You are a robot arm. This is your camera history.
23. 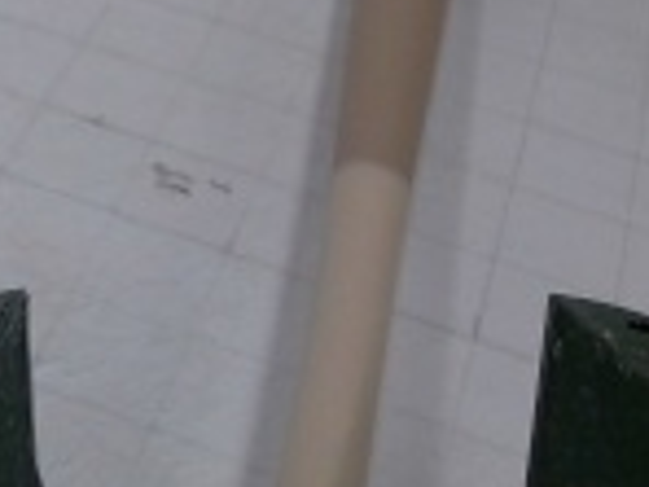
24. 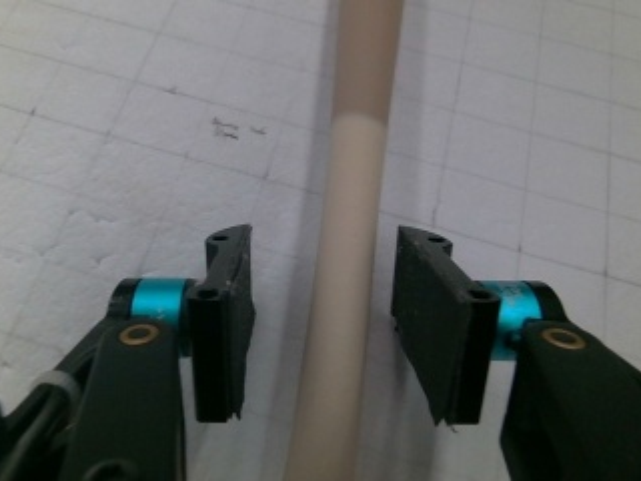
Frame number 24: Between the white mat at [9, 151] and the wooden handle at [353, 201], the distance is 10.0 cm.
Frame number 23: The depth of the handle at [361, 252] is 18.2 cm.
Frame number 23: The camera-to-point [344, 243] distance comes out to 18.3 cm.
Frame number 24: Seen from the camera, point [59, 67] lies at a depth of 12.6 cm.
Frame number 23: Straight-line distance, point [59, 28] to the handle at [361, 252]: 8.5 cm.
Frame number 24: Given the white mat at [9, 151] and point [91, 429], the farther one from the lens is the white mat at [9, 151].
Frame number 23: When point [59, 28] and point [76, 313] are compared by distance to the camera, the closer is point [76, 313].
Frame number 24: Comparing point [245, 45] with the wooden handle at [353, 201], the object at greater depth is point [245, 45].
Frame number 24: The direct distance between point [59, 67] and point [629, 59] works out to 18.4 cm.
